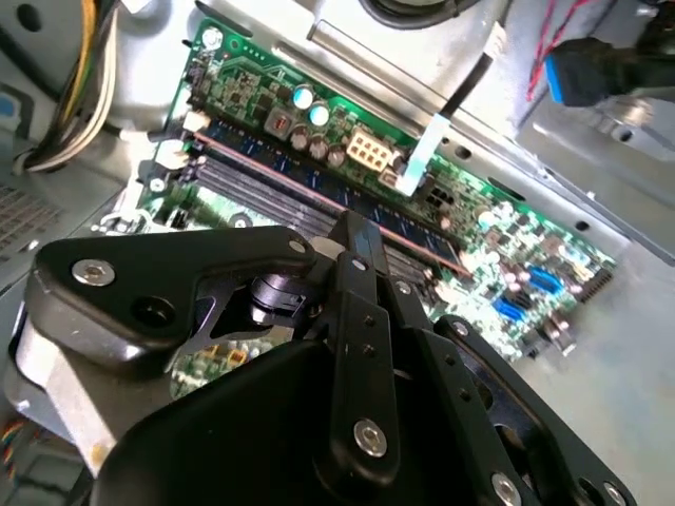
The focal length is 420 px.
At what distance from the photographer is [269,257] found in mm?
101

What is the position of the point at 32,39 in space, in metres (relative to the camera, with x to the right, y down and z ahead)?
(-0.131, -0.092, 0.178)

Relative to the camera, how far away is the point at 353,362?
7.7cm

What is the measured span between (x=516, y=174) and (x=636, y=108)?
0.085 meters

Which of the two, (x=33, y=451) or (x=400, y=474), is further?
(x=33, y=451)

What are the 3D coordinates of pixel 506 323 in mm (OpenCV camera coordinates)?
(104, 43, 253)

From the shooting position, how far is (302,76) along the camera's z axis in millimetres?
180

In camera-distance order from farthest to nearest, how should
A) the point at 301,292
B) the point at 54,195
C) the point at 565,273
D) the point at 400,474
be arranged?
the point at 565,273 → the point at 54,195 → the point at 301,292 → the point at 400,474

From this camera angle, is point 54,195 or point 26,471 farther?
point 26,471

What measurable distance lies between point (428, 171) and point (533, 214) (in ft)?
0.208

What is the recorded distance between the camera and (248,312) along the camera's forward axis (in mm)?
107

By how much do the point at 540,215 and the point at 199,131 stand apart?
0.173 meters

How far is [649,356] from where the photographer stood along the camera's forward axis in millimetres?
202

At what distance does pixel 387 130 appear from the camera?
0.635ft

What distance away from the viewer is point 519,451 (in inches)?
3.67

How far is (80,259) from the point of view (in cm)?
7.1

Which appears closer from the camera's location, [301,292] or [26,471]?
[301,292]

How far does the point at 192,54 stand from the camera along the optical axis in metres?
0.174

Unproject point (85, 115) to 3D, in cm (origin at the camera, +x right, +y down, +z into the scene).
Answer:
(-11.2, -6.1, 18.4)

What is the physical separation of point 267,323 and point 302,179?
0.084 m

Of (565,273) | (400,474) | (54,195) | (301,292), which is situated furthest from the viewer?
(565,273)

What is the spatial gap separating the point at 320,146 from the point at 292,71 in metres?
0.034

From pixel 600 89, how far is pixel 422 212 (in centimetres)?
9.2
